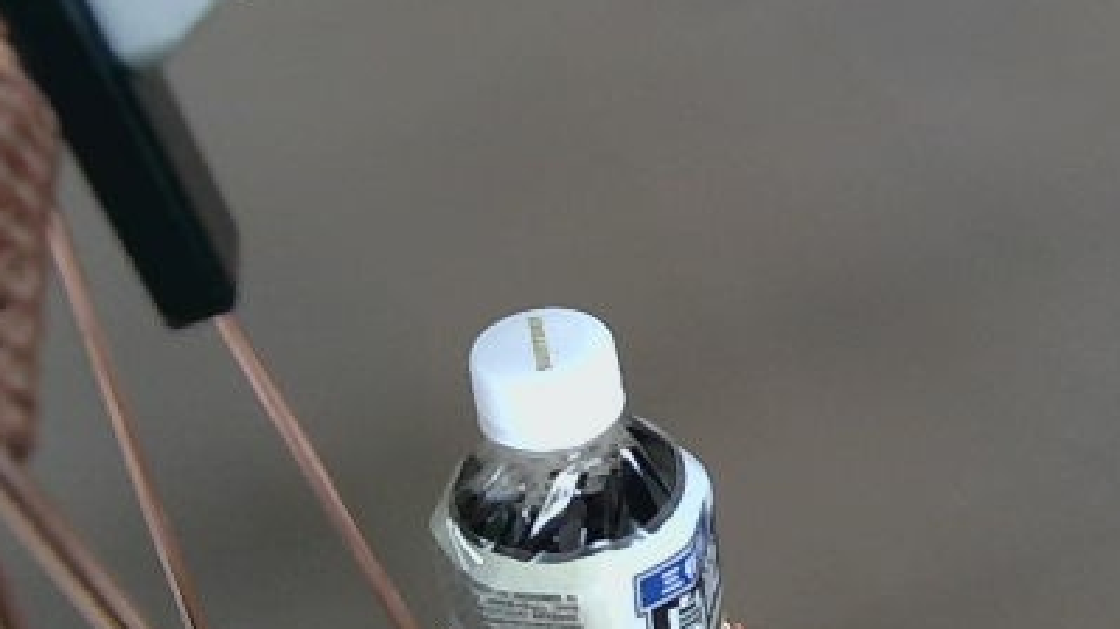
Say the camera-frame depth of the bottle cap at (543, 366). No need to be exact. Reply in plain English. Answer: Estimated at 25 cm.
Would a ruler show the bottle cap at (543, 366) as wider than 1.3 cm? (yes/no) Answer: Yes.
